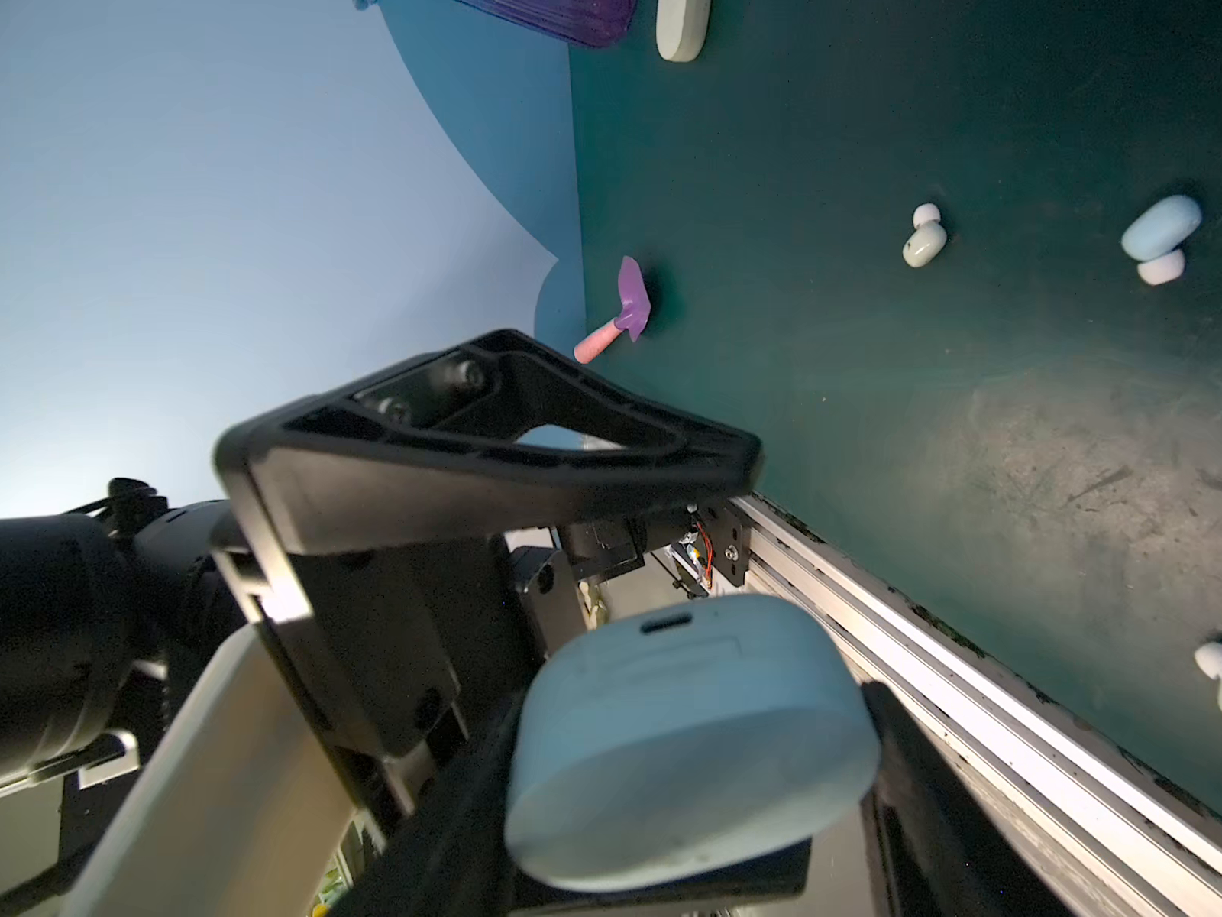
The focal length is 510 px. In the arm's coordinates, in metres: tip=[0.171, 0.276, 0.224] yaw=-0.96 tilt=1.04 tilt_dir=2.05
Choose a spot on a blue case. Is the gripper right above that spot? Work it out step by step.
Blue case: pixel (699, 698)
Going straight down, the gripper lands at: (1169, 472)
Gap right in the image ≈ 0.014 m, after correcting for the viewing angle (in raw pixels, the point is left of the landing spot)
Gap up in the image ≈ 0.023 m, after correcting for the viewing angle (in raw pixels, the point is below the landing spot)
Image right, in the arm's axes = (cos(yaw), sin(yaw)) = (cos(-0.96), sin(-0.96)) = (0.574, -0.819)
Image up, in the arm's axes = (-sin(yaw), cos(yaw)) = (0.819, 0.574)
Move = gap right × image right + gap up × image up = 0.014 × (0.574, -0.819) + 0.023 × (0.819, 0.574) = (0.027, 0.002) m
Goal = tip + move = (0.171, 0.276) + (0.027, 0.002) = (0.198, 0.278) m
Distance to move = √(0.027² + 0.002²) = 0.027 m
Lined up (within 0.02 m)? 0.027 ≥ 0.02, so no
